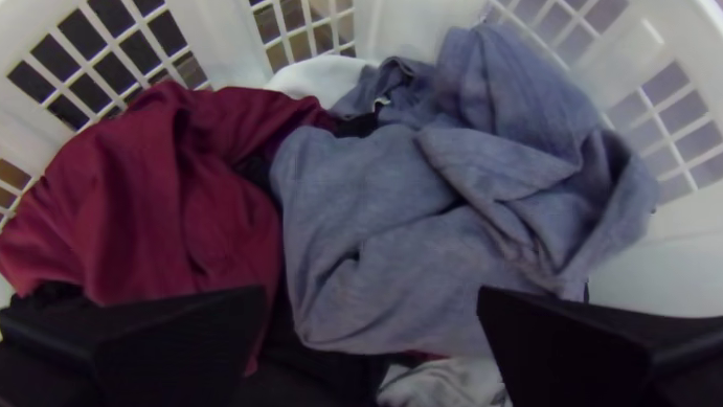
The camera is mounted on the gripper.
camera depth of the point at (652, 283) (mm): 211
sensor-to-point at (304, 213) distance (mm): 180
the point at (212, 63) camera depth (mm): 231
foreground pick, the point at (399, 63) vs the point at (173, 63): point at (173, 63)
the point at (212, 63) ↔ the point at (652, 283) distance (mm): 374
